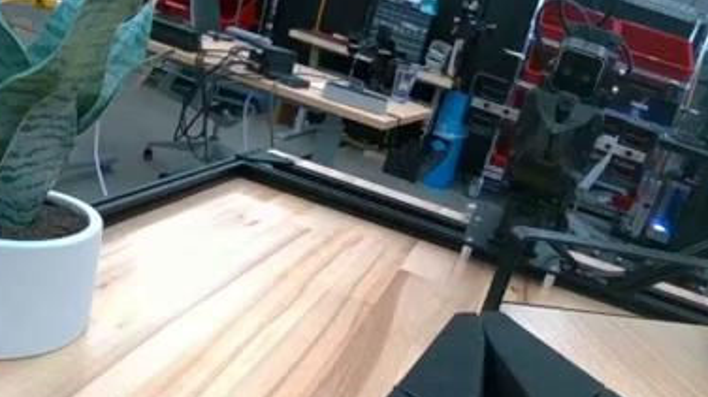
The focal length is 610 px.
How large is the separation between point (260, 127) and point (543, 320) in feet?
11.477

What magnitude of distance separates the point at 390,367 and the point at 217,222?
0.280 m

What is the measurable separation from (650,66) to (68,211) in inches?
179.30

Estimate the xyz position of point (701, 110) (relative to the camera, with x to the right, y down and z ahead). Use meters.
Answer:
(2.177, -0.560, 3.616)

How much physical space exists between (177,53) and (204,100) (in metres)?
1.026

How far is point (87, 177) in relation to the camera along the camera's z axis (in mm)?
3182

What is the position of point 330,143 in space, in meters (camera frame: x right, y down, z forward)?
(-0.107, -0.274, 3.192)

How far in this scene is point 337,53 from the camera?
14.865 feet

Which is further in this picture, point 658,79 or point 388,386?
point 658,79

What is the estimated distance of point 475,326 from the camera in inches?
3.71

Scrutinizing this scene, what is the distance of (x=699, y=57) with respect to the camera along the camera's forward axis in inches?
163.05

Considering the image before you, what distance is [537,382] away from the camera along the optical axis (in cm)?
7.2

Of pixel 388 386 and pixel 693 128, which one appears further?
pixel 693 128

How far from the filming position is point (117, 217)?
1.981 ft

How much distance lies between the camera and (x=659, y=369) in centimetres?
22.7

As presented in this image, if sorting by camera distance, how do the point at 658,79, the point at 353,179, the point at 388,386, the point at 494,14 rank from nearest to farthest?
the point at 388,386 < the point at 353,179 < the point at 658,79 < the point at 494,14

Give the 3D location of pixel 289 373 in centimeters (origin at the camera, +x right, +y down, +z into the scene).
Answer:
(-4.4, 12.2, 42.4)

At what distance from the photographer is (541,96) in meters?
0.559

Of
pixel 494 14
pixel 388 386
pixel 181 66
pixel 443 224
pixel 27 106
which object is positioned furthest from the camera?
pixel 494 14

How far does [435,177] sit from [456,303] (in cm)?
347.4

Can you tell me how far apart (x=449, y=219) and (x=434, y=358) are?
770 millimetres

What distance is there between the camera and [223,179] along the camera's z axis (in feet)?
2.629

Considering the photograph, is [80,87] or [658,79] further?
[658,79]
